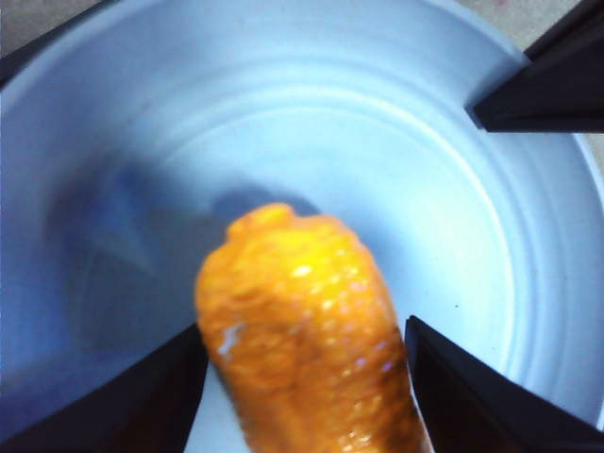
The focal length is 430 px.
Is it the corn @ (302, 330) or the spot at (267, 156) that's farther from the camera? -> The spot at (267, 156)
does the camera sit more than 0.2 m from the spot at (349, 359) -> No
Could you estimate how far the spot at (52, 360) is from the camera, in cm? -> 12.6 cm
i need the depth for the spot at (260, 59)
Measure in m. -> 0.144 m
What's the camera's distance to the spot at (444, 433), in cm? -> 9.6 cm
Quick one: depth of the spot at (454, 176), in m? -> 0.166 m
